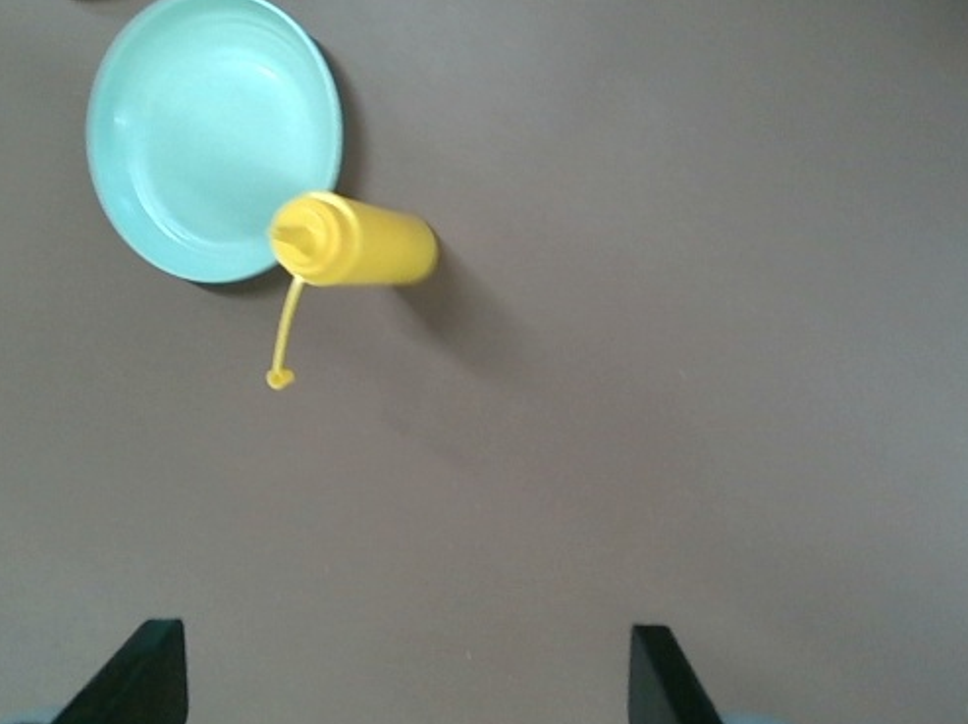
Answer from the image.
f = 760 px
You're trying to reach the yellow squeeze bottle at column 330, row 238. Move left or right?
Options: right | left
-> left
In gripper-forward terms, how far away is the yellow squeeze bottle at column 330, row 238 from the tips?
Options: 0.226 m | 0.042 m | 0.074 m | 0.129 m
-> 0.226 m
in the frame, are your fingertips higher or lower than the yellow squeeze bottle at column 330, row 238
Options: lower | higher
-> lower
